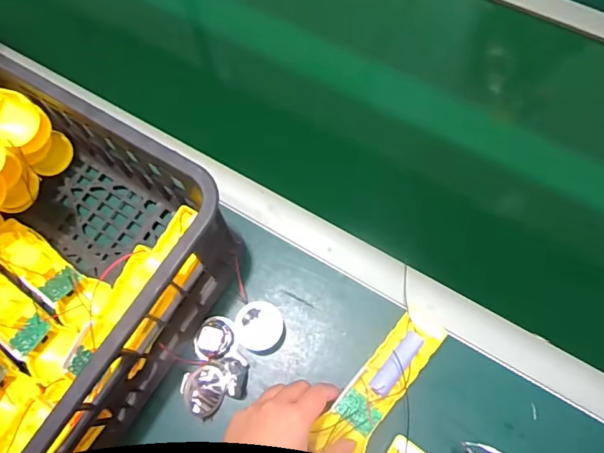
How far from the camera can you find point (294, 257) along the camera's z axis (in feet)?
1.574

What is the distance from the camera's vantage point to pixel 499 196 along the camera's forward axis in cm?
81.6

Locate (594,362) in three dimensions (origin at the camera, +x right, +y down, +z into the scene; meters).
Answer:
(0.456, 0.212, 0.693)

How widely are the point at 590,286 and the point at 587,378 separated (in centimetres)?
37.0

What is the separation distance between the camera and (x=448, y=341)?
0.439 meters

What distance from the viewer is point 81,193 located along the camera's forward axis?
50.2cm

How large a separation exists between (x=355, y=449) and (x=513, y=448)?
14.2cm

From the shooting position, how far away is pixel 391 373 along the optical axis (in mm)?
405

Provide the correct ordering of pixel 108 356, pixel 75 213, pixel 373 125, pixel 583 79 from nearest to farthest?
pixel 108 356 → pixel 75 213 → pixel 583 79 → pixel 373 125

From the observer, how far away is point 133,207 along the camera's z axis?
1.625 ft

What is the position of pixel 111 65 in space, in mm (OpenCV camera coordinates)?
(-432, -367, 1010)

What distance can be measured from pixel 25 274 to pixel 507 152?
0.757 meters

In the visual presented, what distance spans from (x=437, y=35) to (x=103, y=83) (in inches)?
28.77

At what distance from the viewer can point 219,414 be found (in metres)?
0.421

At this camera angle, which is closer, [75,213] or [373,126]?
[75,213]

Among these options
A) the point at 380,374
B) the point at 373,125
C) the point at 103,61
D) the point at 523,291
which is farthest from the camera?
the point at 103,61

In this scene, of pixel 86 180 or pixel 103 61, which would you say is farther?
pixel 103 61

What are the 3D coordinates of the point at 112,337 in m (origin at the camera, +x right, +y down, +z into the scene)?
(-0.137, 0.080, 0.320)

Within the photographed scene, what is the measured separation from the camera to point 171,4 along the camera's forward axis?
96.5 centimetres

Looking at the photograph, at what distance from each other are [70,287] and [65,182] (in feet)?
0.442

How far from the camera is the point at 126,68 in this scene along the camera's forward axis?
1023 mm

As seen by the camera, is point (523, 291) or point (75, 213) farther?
point (523, 291)

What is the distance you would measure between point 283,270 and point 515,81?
57.2 cm
